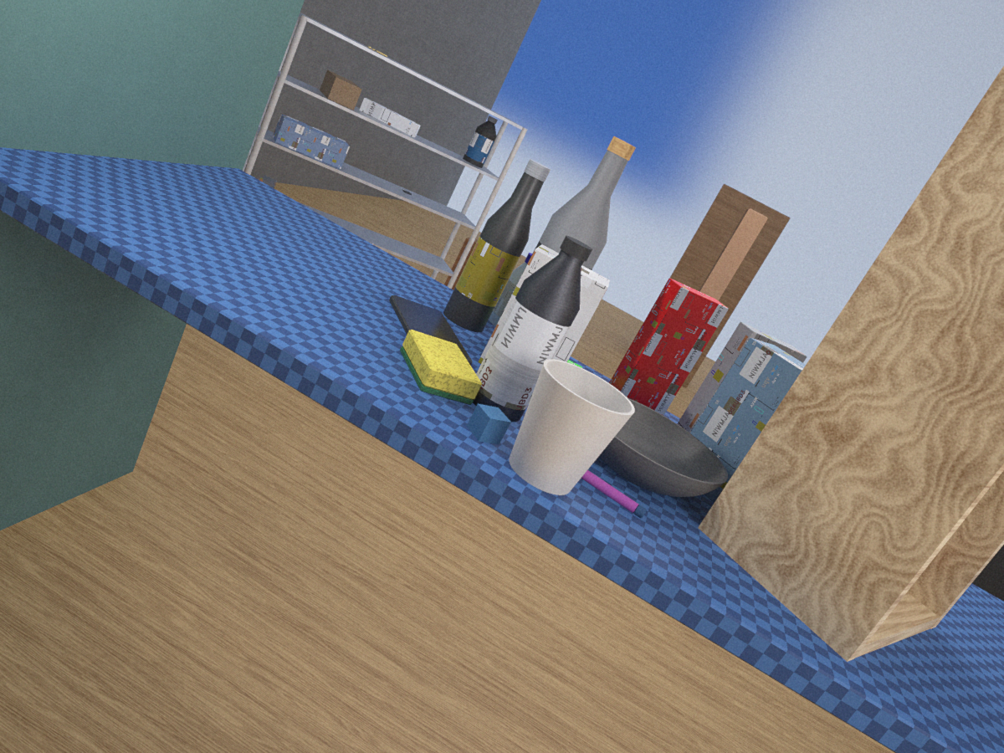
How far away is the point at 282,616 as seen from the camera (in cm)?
127.3

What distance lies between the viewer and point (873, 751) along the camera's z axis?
68.97 inches

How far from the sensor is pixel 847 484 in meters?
0.679

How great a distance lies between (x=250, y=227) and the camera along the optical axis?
3.212 ft

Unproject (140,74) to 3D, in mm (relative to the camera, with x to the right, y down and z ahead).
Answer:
(-444, -371, 940)

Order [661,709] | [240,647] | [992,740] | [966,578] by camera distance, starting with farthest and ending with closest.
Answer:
[661,709], [240,647], [966,578], [992,740]

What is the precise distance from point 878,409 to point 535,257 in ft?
1.288

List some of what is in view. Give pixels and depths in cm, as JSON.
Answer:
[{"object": "bottle", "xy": [532, 331], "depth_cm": 75.7}, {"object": "sponge", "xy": [440, 367], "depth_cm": 76.1}]

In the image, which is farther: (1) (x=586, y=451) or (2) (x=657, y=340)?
(2) (x=657, y=340)

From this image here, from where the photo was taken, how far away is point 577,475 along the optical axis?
0.687 m

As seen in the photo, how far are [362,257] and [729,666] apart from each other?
132.0 centimetres

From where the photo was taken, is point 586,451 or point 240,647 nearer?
point 586,451

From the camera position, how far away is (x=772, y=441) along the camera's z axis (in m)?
0.732

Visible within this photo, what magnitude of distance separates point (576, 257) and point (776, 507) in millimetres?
305

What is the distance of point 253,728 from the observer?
1.059 m

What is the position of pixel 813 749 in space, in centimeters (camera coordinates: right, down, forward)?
(67.1, 80.2, 164.9)

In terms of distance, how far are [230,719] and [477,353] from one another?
0.616 meters

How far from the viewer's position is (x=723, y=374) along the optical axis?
96.4cm
